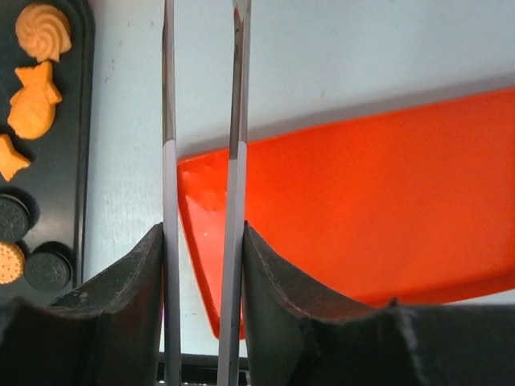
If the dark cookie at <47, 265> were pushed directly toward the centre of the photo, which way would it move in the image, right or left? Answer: Right.
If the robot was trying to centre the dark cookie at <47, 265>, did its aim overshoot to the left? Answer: No.
